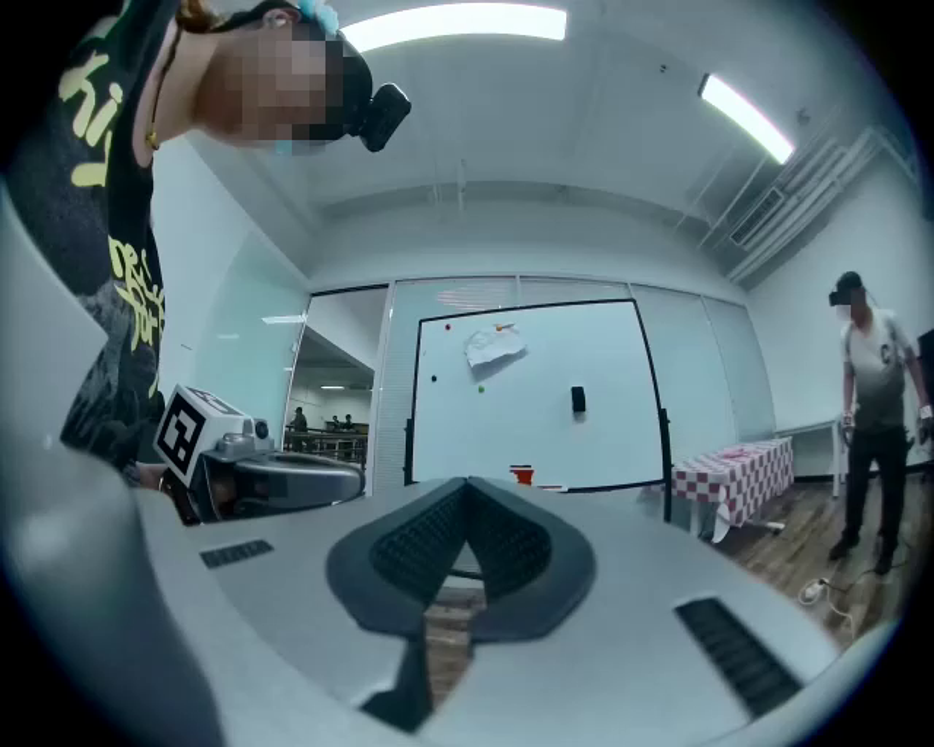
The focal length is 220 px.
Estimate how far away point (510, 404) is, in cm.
96.4
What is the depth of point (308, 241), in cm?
213.0
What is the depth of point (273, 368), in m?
1.519
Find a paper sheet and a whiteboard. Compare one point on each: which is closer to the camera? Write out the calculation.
Paper sheet: at (498, 340), depth ≈ 109.1 cm
Whiteboard: at (469, 432), depth ≈ 96.7 cm
Compare the depths: 96.7 < 109.1
Answer: whiteboard
